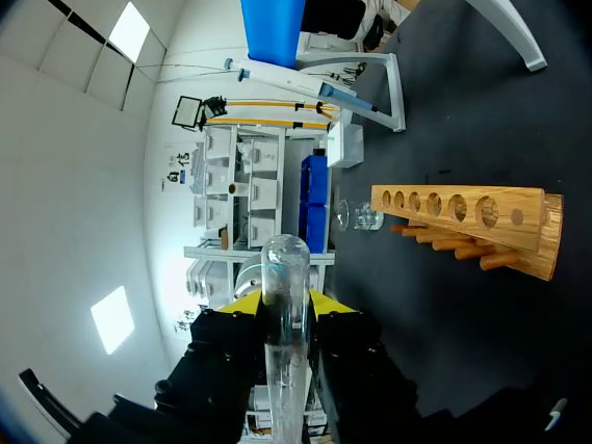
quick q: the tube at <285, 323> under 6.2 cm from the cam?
no

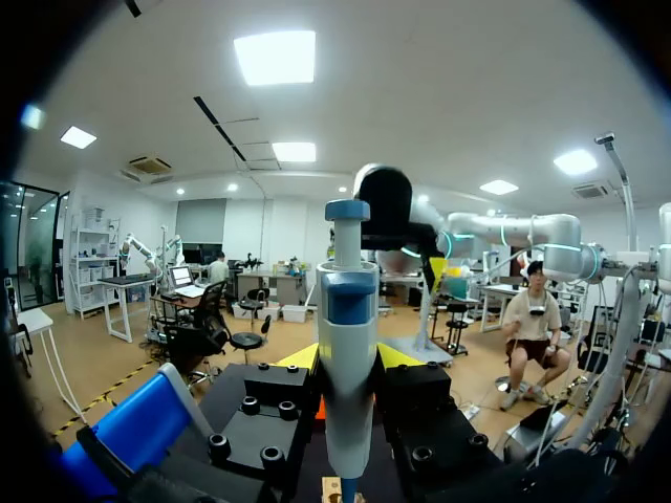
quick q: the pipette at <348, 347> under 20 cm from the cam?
yes

